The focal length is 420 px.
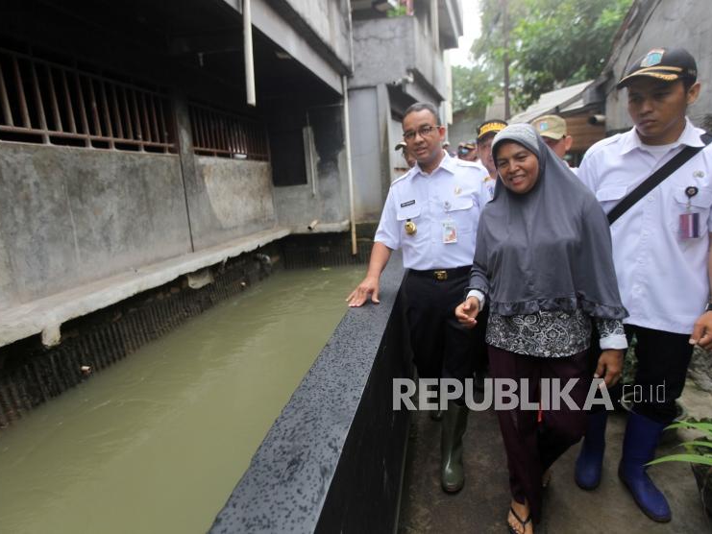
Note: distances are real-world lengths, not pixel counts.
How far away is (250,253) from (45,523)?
574cm

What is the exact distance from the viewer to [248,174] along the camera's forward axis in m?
8.58

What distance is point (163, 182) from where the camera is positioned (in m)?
5.90

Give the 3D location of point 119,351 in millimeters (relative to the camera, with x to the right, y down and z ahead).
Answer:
(-2687, 955, 4719)

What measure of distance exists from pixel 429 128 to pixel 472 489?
1870 mm

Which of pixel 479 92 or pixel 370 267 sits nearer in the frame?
pixel 370 267

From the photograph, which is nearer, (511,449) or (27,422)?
(511,449)

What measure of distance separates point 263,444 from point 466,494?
1.32 meters

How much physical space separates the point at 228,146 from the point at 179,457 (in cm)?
625

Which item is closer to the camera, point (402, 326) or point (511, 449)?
point (511, 449)

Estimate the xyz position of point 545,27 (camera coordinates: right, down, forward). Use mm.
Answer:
(4845, -6155, 11122)

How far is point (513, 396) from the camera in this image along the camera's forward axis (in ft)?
6.04

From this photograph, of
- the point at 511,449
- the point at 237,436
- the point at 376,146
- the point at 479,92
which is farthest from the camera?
the point at 479,92

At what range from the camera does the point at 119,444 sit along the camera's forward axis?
10.8 feet

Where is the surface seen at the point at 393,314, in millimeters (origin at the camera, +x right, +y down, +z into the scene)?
(208, 268, 2401)

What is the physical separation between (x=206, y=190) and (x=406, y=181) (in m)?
5.31

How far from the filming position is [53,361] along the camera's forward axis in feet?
12.7

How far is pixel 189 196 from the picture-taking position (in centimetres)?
649

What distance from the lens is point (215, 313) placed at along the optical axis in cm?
636

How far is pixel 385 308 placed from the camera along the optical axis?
2.34 m

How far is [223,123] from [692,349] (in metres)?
7.81

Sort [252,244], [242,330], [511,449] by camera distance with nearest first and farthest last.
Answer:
[511,449]
[242,330]
[252,244]

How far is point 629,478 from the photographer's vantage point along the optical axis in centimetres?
205
